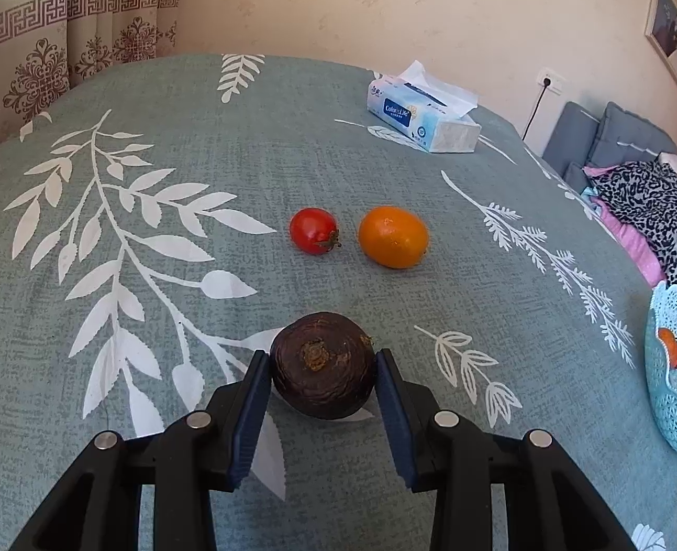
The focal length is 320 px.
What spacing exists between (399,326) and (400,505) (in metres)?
0.092

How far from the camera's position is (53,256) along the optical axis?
0.137m

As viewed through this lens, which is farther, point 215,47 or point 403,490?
point 215,47

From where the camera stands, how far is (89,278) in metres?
0.138

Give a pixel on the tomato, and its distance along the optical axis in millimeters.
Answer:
(313, 230), 179 millimeters

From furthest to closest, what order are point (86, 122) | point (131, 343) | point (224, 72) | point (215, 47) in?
point (215, 47)
point (224, 72)
point (86, 122)
point (131, 343)

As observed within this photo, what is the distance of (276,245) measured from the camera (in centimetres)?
18.9

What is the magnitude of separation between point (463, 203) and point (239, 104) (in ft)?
0.864

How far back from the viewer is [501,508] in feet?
0.350

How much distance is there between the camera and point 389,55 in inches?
38.63

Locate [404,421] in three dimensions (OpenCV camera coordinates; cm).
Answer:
(1.8, 3.8, 7.7)

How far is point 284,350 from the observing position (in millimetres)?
111

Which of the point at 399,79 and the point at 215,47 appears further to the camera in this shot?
the point at 215,47

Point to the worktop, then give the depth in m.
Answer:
(168, 329), 0.135 m

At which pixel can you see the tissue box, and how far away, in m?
(422, 114), 0.317 m

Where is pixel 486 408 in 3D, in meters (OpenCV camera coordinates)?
(0.078, 0.068, 0.145)

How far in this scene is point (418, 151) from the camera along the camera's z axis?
32.7 cm

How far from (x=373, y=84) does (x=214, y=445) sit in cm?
42.2

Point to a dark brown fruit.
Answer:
(323, 365)

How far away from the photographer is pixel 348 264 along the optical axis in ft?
0.628

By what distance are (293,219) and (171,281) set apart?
0.077 metres
